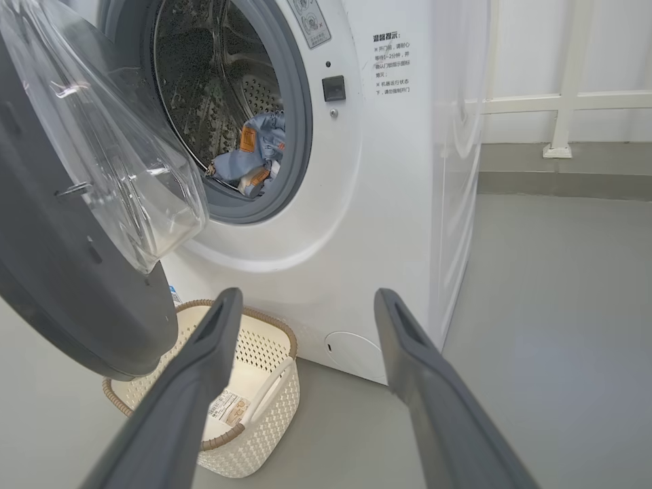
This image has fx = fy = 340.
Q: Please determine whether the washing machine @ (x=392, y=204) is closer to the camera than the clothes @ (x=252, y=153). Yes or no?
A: Yes.
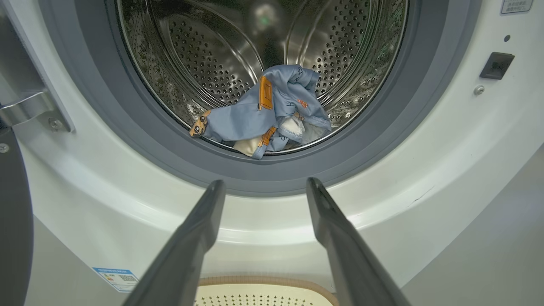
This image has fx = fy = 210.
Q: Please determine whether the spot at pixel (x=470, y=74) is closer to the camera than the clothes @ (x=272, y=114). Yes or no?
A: Yes.
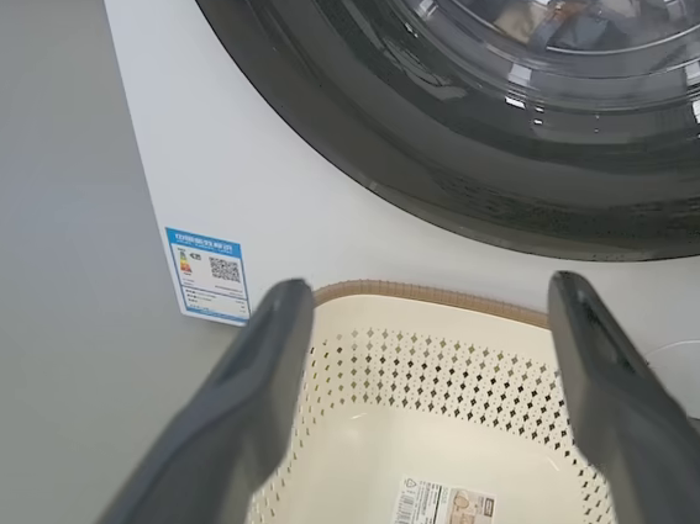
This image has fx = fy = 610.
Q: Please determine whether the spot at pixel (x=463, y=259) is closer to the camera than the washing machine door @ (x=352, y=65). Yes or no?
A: No.
